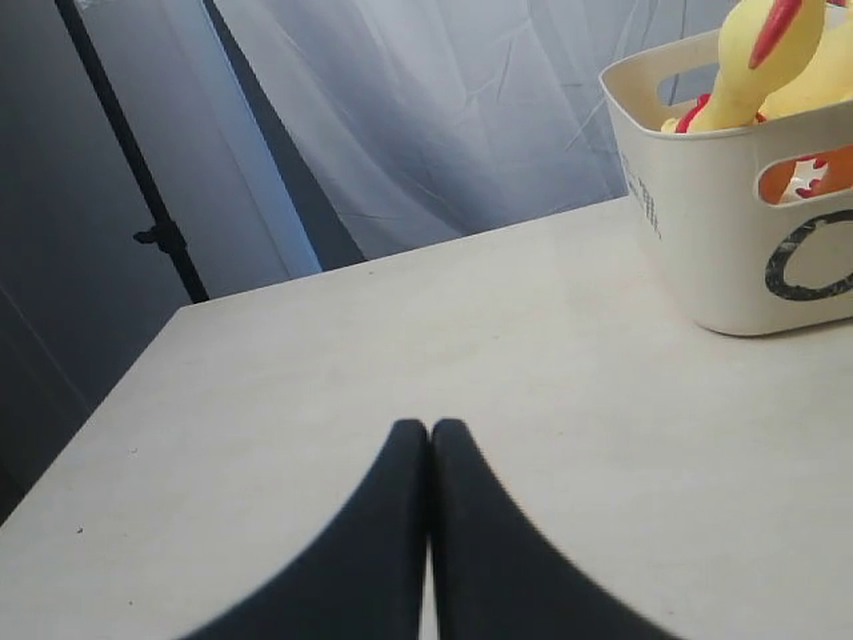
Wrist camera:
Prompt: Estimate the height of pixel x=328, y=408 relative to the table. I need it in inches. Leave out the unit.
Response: 0.0

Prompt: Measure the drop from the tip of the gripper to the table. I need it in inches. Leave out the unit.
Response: 7.5

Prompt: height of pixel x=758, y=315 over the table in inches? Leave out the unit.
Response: 0.8

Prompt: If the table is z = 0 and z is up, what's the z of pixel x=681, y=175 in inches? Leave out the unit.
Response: 4.7

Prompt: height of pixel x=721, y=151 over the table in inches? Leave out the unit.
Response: 5.2

